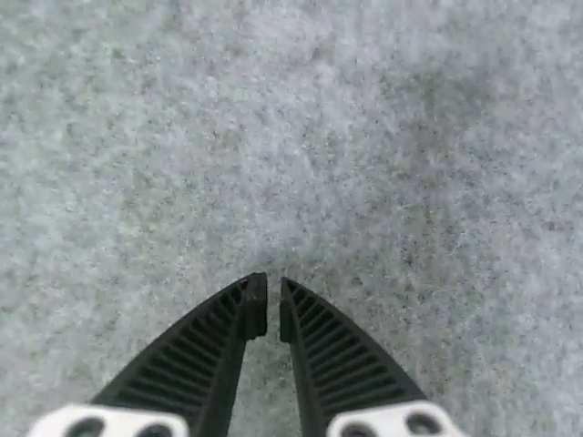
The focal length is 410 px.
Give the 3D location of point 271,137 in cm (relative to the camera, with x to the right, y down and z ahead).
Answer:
(-1.0, -2.9, 14.7)

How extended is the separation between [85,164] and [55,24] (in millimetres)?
51

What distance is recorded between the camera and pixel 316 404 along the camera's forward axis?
0.082 metres

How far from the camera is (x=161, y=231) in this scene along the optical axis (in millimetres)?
138

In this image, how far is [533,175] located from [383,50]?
2.94 inches

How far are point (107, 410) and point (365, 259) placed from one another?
0.095m

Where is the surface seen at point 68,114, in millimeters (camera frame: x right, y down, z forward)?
(-78, -35, 139)

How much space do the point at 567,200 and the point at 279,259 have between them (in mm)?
114

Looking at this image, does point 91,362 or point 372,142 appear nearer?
point 91,362

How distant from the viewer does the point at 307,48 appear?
15.2cm

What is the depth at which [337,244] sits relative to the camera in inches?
5.74

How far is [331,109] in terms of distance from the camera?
0.151m

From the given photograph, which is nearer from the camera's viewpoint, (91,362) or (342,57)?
(91,362)

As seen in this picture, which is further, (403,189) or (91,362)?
(403,189)

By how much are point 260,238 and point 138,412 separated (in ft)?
0.247

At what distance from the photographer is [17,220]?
0.436 ft

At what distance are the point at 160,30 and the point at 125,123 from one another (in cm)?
3.6

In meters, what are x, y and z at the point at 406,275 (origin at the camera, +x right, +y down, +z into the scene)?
(0.038, 0.020, 0.148)

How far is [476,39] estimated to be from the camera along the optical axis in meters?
0.162

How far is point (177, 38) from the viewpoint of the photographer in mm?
146

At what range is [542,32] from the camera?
0.546 ft
